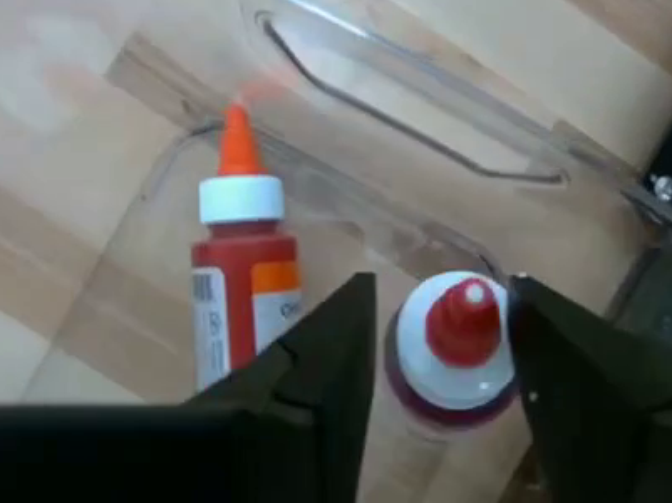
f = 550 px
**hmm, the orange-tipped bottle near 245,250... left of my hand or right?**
left

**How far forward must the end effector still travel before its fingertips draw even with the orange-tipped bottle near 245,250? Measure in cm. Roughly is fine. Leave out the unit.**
6

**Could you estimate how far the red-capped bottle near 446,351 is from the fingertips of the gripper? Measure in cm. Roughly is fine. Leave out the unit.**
1

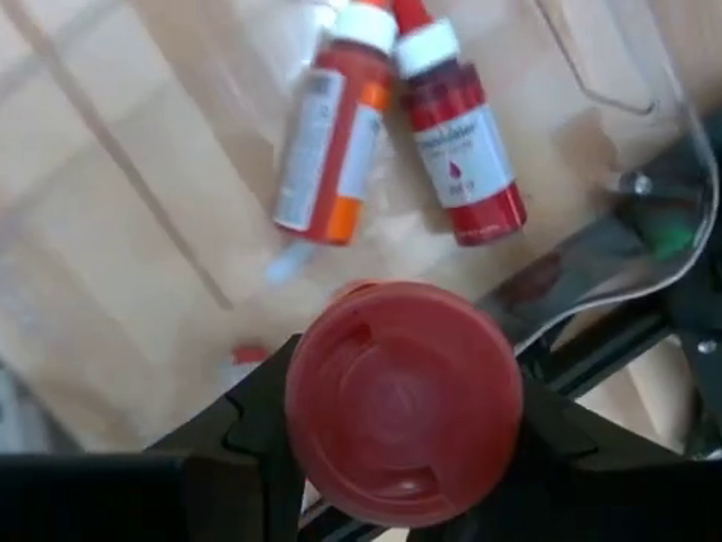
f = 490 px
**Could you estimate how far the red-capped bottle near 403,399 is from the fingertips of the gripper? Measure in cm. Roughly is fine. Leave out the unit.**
4

